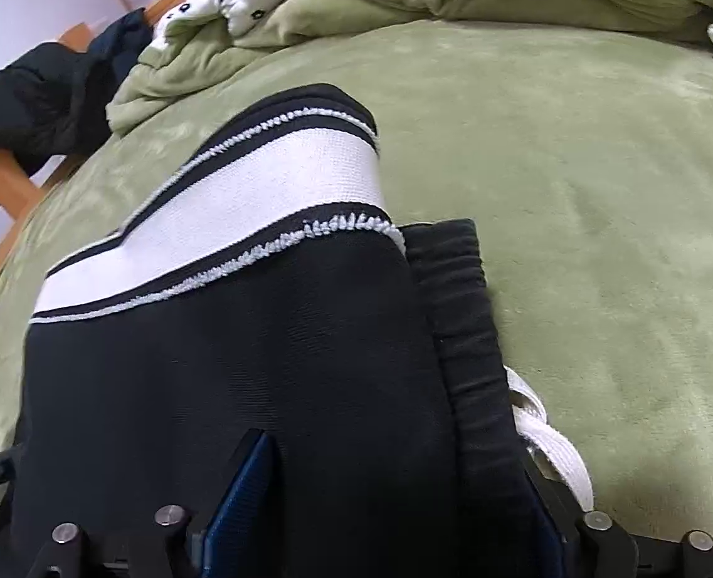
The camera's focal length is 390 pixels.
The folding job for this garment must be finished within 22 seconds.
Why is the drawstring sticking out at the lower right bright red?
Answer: It's white, not red.
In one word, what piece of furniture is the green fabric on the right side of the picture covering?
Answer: Bed
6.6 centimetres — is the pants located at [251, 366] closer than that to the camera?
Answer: No
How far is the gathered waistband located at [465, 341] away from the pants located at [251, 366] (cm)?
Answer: Approximately 7.9 centimetres
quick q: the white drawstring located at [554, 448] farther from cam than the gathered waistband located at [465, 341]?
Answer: No
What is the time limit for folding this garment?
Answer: The folding must be finished within 22 seconds.
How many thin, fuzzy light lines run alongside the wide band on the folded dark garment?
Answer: Two thin lines.
